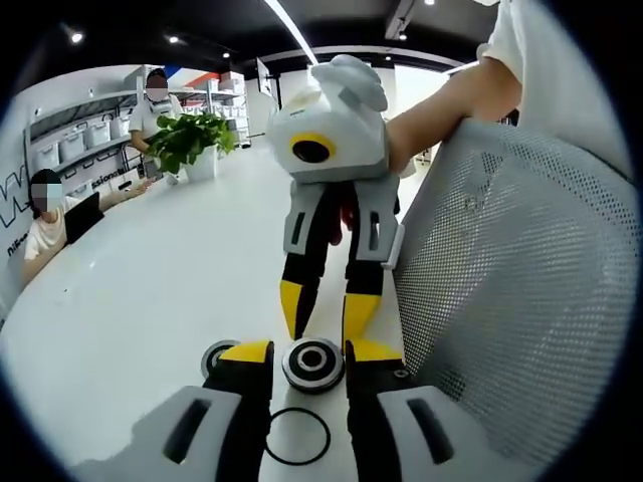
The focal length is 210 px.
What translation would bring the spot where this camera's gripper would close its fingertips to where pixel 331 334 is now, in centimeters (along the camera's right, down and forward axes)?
(0.8, 1.8, 5.1)

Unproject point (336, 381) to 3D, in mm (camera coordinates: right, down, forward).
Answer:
(13, 93, 122)

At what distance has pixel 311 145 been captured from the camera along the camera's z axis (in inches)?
4.52

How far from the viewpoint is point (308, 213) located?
0.550 feet

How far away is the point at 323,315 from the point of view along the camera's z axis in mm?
184

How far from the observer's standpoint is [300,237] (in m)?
0.17

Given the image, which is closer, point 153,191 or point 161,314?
point 161,314

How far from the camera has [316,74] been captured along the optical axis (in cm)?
10.9

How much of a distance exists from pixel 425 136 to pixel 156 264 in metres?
0.41

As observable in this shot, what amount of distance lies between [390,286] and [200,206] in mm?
462

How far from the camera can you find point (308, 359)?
0.13 metres

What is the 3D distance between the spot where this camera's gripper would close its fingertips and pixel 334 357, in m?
0.03

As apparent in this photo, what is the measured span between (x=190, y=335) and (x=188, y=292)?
0.07 meters

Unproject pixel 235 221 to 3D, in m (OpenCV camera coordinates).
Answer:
(-0.148, -0.040, 0.364)

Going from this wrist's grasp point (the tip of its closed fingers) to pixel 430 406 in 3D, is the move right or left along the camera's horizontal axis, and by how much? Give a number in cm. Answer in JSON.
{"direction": "right", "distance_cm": 3.4}

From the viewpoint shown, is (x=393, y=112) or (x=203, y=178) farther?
(x=393, y=112)

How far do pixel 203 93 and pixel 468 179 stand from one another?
12.974 feet

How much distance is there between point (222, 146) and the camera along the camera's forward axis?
67.6 cm

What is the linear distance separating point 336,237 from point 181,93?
3568mm

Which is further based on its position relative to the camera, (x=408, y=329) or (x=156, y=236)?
(x=156, y=236)

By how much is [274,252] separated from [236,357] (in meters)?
0.19

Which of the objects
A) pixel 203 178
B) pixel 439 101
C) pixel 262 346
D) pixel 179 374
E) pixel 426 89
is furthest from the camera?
pixel 426 89

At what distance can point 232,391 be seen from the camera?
60 mm

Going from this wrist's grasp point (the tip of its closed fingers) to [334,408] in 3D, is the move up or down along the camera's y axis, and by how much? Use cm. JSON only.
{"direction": "down", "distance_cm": 5.3}

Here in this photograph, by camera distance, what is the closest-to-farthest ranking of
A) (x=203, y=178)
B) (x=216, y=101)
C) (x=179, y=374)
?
(x=179, y=374) → (x=203, y=178) → (x=216, y=101)

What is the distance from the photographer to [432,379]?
0.13 m

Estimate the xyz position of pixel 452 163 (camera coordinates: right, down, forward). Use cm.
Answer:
(14.6, -8.7, 18.4)
